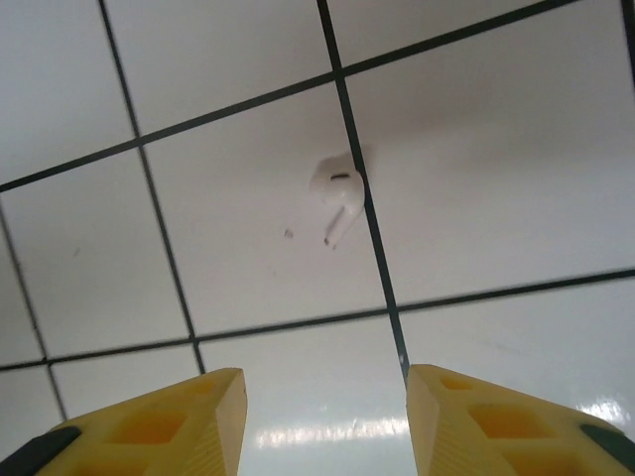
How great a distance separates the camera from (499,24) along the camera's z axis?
14.1cm

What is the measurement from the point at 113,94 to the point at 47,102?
0.134ft

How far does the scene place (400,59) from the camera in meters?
0.151

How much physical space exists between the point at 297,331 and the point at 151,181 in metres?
0.100

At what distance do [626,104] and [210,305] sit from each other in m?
0.185

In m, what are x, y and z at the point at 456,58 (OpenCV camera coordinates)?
(0.052, -0.069, 0.146)

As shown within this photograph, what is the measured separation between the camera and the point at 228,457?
0.079 meters

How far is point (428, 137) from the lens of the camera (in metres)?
0.153

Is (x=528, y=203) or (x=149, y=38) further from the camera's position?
(x=149, y=38)

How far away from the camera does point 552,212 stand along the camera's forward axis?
14.6 centimetres

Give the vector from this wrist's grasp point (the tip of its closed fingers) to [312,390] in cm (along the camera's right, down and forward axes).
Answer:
(-0.4, 3.5, 8.9)

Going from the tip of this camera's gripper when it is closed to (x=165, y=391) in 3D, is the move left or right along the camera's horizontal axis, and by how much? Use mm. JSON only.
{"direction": "left", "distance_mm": 32}

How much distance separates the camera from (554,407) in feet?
0.222

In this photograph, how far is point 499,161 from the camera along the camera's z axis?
0.147 metres

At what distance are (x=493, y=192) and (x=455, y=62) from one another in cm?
5.1

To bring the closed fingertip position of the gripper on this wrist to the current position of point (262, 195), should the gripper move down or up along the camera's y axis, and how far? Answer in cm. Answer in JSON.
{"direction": "up", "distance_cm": 5.5}

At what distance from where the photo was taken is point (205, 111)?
17.5cm

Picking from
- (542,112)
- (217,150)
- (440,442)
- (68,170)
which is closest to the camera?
(440,442)

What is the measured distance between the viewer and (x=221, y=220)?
0.181 meters

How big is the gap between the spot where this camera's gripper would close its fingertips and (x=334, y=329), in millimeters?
82

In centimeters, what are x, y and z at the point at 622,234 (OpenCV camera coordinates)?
(11.1, -0.3, 14.1)

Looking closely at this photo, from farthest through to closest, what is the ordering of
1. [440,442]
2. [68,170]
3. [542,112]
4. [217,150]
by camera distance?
1. [68,170]
2. [217,150]
3. [542,112]
4. [440,442]

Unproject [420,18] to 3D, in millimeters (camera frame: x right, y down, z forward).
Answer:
(39, -85, 147)

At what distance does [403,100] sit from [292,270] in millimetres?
85

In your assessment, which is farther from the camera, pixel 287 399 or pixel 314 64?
pixel 287 399

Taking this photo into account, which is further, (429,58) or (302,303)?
(302,303)
